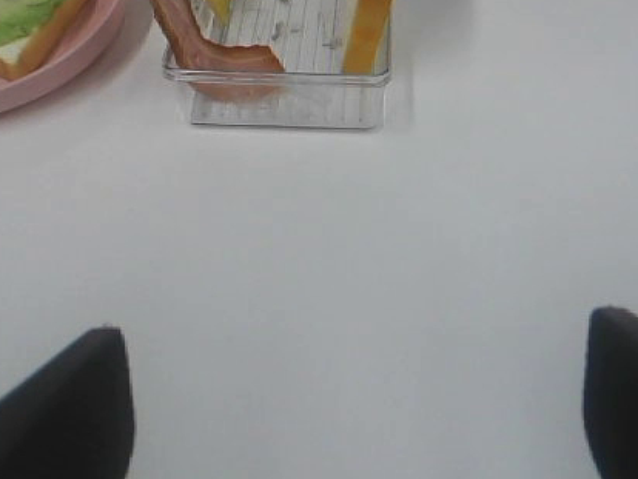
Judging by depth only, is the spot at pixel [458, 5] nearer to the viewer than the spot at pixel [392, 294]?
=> no
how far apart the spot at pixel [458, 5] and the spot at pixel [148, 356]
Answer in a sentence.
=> The distance of the spot at pixel [458, 5] from the spot at pixel [148, 356] is about 32.1 cm.
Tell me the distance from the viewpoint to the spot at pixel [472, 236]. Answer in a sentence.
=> The spot at pixel [472, 236] has a depth from the camera of 41.6 cm.
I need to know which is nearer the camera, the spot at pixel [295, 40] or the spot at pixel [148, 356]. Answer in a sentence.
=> Between the spot at pixel [148, 356] and the spot at pixel [295, 40], the nearer to the camera turns out to be the spot at pixel [148, 356].
